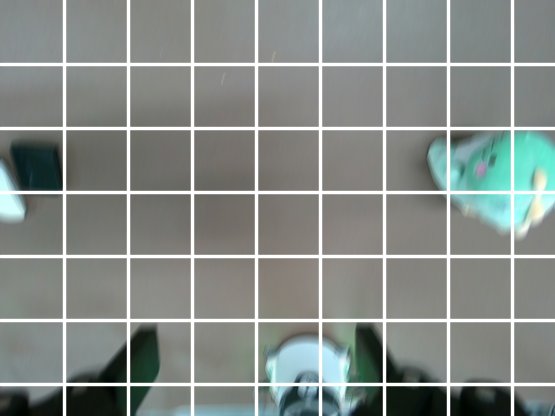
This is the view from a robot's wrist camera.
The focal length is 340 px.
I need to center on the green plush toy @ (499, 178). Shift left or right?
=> Right
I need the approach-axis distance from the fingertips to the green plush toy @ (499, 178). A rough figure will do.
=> 242 millimetres
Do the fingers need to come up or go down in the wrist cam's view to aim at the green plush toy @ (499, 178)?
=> Up
